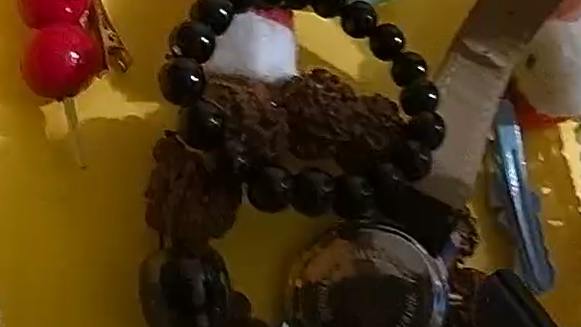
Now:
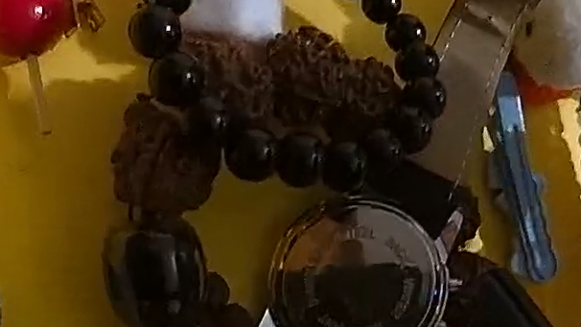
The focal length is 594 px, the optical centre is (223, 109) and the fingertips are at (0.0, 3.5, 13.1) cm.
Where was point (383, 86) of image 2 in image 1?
[388, 121]
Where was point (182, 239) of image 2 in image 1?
[209, 263]
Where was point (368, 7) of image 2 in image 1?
[375, 45]
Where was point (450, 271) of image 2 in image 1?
[450, 287]
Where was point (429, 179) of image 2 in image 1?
[430, 204]
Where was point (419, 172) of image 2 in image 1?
[422, 198]
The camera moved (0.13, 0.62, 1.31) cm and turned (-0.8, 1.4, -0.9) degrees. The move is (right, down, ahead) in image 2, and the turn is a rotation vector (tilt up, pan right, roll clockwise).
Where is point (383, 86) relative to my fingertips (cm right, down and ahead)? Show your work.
Same point in image 1: (388, 121)
Lens distortion: small
With the camera's turn undone = (388, 121) rotated by (0.8, -1.4, 0.9) degrees = (372, 115)
Parallax in y = 115 - 86 = 29 px
Pixels from centre = 115 - 109 = 6 px
Depth = (focal length * move down - pixels from centre * move ahead) / parallax = (594 * 0.62 - 6 * 1.31) / 29 = (368.28 - 7.86) / 29 = 360.42 / 29 = 12.4 cm
Right of the camera = (x - centre x) * depth / focal length = (383 - 223) * 12.4 / 594 = 3.3 cm
Down from the camera = (y - centre y) * depth / focal length = (86 - 109) * 12.4 / 594 = -0.5 cm
Offset = (right, down, depth) - fingertips = (3.3, -0.5, 12.4) - (0.0, 3.5, 13.1) = (3.3, -4.0, -0.7) cm
Is that point where the fingertips would close? no
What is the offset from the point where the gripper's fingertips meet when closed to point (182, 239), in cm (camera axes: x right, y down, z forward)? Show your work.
Same point in image 1: (209, 263)
Lens distortion: too large to triangulate
Depth: about 10.5 cm
Right of the camera = (x - centre x) * depth / focal length = (182 - 223) * 10.5 / 594 = -0.7 cm
Down from the camera = (y - centre y) * depth / focal length = (239 - 109) * 10.5 / 594 = 2.3 cm
Offset = (right, down, depth) - fingertips = (-0.7, 2.3, 10.5) - (0.0, 3.5, 13.1) = (-0.7, -1.2, -2.6) cm
Is that point where the fingertips would close? maybe
